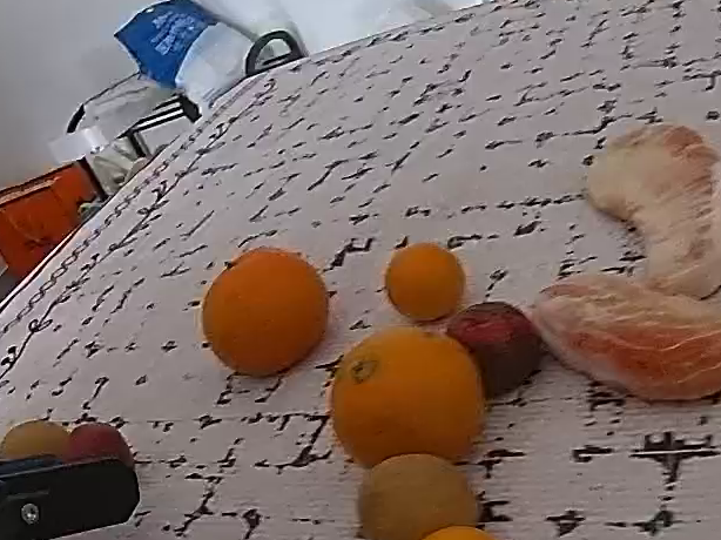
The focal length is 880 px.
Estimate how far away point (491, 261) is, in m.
0.29
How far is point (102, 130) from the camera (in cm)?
196.6
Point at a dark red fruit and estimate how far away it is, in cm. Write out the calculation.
Location: (494, 341)
Endpoints: (475, 304), (524, 382)
Span in the image = √((524 - 475)² + (382 - 304)²) = 92 px
Real span ≈ 2.5 cm
Depth = focal length × real span / span in the image = 880 × 2.5 / 92 = 23.9 cm
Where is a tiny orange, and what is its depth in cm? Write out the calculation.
Location: (424, 281)
Endpoints: (384, 283), (466, 283)
Span in the image = 466 - 384 = 82 px
Real span ≈ 2.5 cm
Depth = focal length × real span / span in the image = 880 × 2.5 / 82 = 26.8 cm
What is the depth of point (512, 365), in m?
0.23
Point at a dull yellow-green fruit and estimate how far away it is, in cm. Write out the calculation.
Location: (411, 500)
Endpoints: (359, 526), (466, 475)
Span in the image = √((466 - 359)² + (526 - 475)²) = 119 px
Real span ≈ 2.6 cm
Depth = focal length × real span / span in the image = 880 × 2.6 / 119 = 19.2 cm
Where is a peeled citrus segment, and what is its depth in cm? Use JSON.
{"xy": [657, 337], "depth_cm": 20.0}
